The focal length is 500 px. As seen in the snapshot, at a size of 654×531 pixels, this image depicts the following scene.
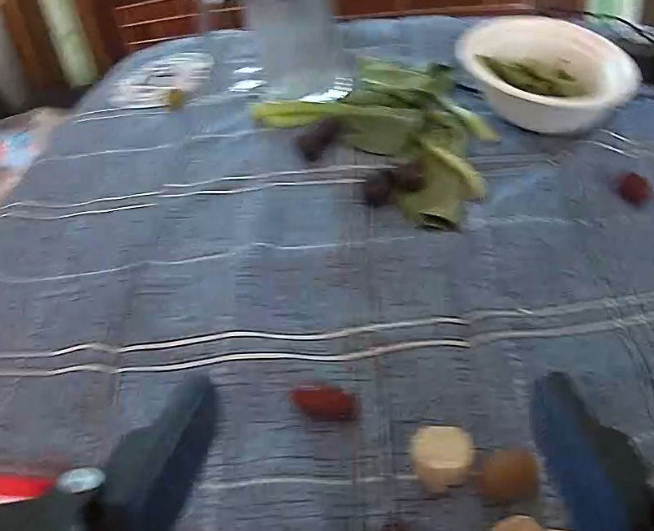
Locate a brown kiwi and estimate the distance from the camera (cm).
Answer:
(508,473), 18.6 cm

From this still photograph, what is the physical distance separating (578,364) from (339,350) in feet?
0.41

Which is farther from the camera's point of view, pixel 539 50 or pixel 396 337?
pixel 539 50

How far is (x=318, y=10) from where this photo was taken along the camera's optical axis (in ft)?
1.26

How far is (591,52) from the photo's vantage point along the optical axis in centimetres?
37.2

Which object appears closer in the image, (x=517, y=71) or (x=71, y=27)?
(x=517, y=71)

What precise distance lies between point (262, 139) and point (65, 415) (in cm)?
27.1

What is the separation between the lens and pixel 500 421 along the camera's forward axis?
0.715 feet

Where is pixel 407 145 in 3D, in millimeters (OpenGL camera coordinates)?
(60, 90, -366)

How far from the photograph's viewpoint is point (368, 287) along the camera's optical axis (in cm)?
28.7

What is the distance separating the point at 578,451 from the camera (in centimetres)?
7.9

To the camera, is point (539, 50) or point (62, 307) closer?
point (62, 307)

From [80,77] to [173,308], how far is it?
54.13 inches

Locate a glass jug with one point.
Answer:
(289,17)

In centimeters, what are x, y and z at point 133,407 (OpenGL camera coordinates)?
(-10.7, -7.8, -25.2)

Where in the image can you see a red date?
(326, 403)

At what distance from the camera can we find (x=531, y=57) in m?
0.39

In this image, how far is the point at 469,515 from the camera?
19.1cm

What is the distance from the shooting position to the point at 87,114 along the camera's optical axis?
50.0cm

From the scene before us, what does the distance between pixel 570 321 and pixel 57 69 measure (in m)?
1.56
